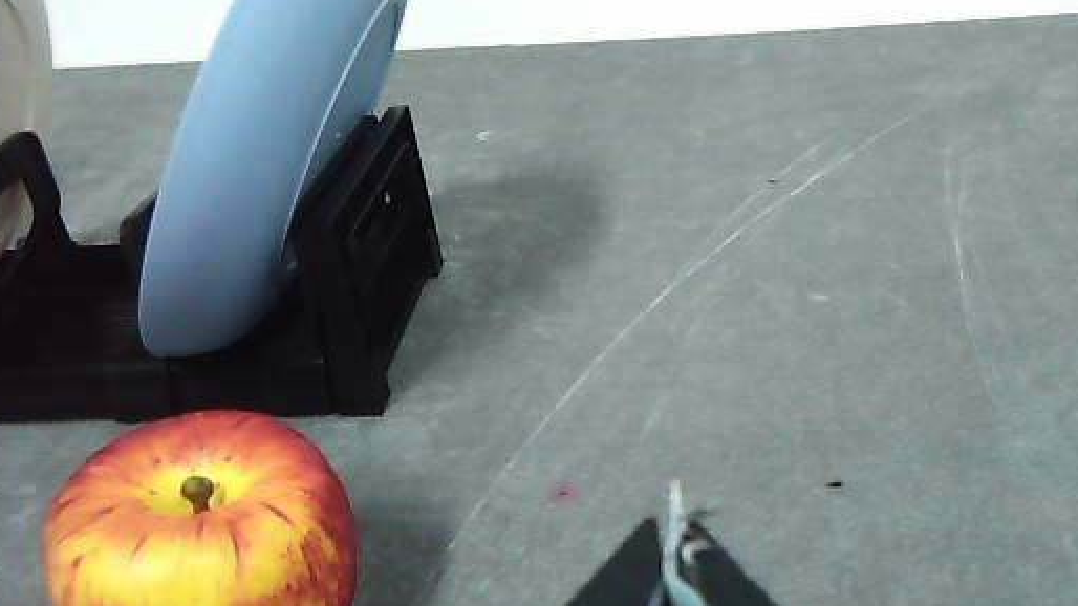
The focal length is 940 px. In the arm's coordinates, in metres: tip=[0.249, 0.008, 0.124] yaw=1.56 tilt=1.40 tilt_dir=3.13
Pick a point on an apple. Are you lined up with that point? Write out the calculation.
Apple: at (202, 539)
Where the gripper would land if lowered straight down: below the picture
Gap right in the picture ≈ -0.107 m
Gap up in the picture ≈ 0.062 m
Picture right, in the arm's axes = (cos(yaw), sin(yaw)) = (cos(1.56), sin(1.56)) = (0.011, 1.000)
Picture up, in the arm's axes = (-sin(yaw), cos(yaw)) = (-1.000, 0.011)
Move = gap right × picture right + gap up × picture up = -0.107 × (0.011, 1.000) + 0.062 × (-1.000, 0.011) = (-0.063, -0.106) m
New position = tip + move = (0.249, 0.008) + (-0.063, -0.106) = (0.186, -0.098) m
Length of the move = √((-0.063)² + (-0.106)²) = 0.123 m
Lined up (within 0.02 m)? 0.123 ≥ 0.02, so no
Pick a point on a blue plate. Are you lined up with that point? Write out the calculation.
Blue plate: at (290, 78)
Where the gripper would land if lowered straight down: below the picture
Gap right in the picture ≈ -0.108 m
Gap up in the picture ≈ 0.170 m
Picture right, in the arm's axes = (cos(yaw), sin(yaw)) = (cos(1.56), sin(1.56)) = (0.011, 1.000)
Picture up, in the arm's axes = (-sin(yaw), cos(yaw)) = (-1.000, 0.011)
Move = gap right × picture right + gap up × picture up = -0.108 × (0.011, 1.000) + 0.170 × (-1.000, 0.011) = (-0.171, -0.106) m
New position = tip + move = (0.249, 0.008) + (-0.171, -0.106) = (0.078, -0.098) m
Length of the move = √((-0.171)² + (-0.106)²) = 0.201 m
Lined up (within 0.02 m)? 0.201 ≥ 0.02, so no
